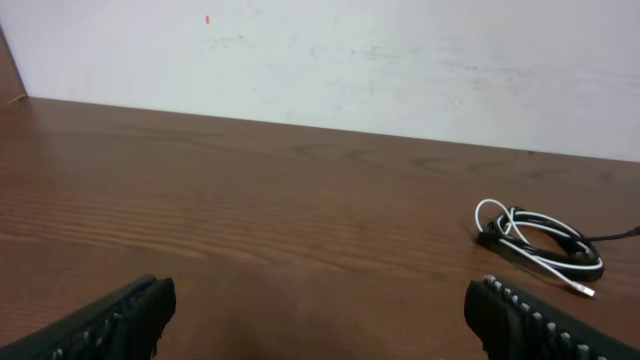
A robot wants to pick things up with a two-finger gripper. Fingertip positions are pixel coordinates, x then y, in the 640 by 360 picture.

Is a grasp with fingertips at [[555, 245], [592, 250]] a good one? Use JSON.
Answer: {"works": true}

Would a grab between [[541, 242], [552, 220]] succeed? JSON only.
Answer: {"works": true}

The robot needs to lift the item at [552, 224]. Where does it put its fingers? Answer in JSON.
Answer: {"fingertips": [[487, 219], [530, 242]]}

